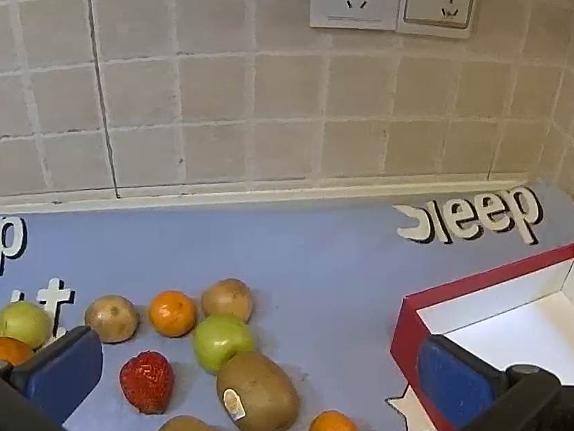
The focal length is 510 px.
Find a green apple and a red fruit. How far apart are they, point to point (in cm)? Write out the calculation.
Green apple: at (220, 335), depth ≈ 39.0 cm
Red fruit: at (143, 376), depth ≈ 36.2 cm
Gap in the image plane ≈ 6.1 cm
Depth gap = 39.0 - 36.2 = 2.8 cm
Distance = √(gap in the image plane² + depth gap²) = √(6.1² + 2.8²) = 6.7 cm
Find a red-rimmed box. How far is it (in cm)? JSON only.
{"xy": [559, 311], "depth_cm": 44.9}
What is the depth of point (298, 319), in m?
0.448
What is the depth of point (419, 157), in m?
0.570
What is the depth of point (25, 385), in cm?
8.8
